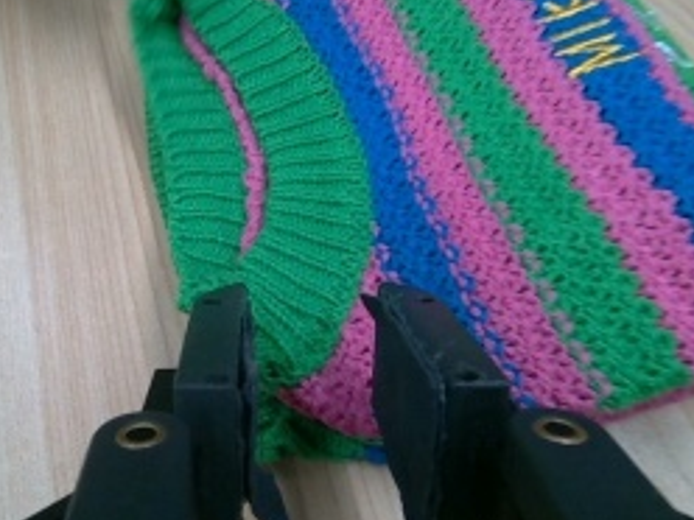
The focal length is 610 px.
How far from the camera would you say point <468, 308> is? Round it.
roughly 13 cm
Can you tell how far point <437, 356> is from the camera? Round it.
roughly 8 cm
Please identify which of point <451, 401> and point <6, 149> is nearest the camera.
point <451, 401>
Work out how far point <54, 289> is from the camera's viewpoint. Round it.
roughly 13 cm
